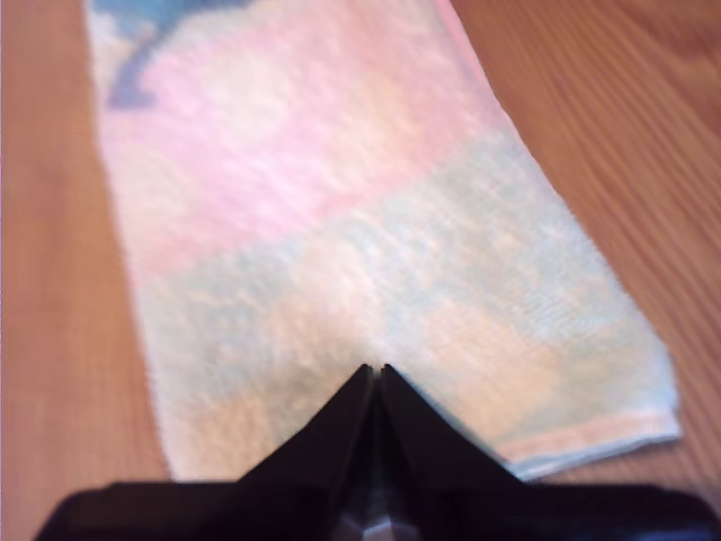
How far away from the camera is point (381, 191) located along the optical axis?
0.509 feet

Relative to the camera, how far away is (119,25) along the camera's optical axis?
0.205 m

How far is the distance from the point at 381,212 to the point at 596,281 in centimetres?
6.3

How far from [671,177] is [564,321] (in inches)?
2.09

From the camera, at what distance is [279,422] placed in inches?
5.43

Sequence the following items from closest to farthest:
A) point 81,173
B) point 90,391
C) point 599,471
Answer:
point 599,471
point 90,391
point 81,173

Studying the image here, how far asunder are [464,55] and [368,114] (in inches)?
1.48

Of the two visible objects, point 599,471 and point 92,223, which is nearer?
point 599,471

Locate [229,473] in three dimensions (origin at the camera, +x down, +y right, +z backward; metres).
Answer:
(0.054, -0.037, -0.137)

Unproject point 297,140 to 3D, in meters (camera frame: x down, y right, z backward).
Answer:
(-0.044, -0.023, -0.167)

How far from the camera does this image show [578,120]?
0.157 m

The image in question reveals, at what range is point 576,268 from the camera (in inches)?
5.53

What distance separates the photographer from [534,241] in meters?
0.144

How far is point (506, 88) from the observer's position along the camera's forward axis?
165 millimetres

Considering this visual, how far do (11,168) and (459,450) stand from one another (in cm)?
19.8

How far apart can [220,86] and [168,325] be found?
0.087 meters

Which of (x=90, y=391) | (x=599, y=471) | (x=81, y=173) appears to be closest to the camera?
(x=599, y=471)

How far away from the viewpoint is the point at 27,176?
0.191 metres

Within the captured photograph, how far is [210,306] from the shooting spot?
0.155 meters

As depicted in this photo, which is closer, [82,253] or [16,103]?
[82,253]

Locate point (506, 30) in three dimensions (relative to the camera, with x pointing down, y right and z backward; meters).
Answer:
(-0.081, 0.047, -0.172)
